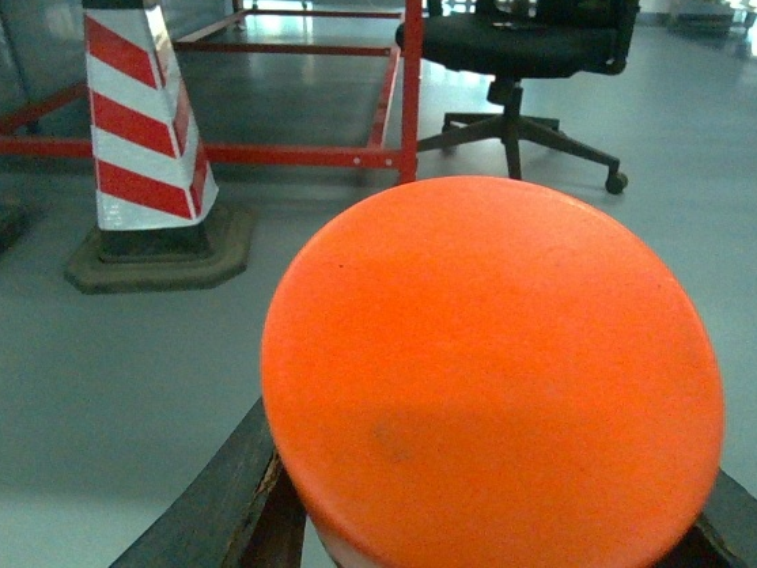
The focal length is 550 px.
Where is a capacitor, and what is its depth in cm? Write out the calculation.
Location: (492, 364)
Opposite edges: (261, 371), (719, 371)
Size in pixels = 719 - 261 = 458 px
Physical size ≈ 5.3 cm
Depth = focal length × physical size / size in pixels = 550 × 5.3 / 458 = 6.4 cm
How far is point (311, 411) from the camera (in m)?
0.062
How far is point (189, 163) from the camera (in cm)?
113.2
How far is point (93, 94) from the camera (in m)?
1.025
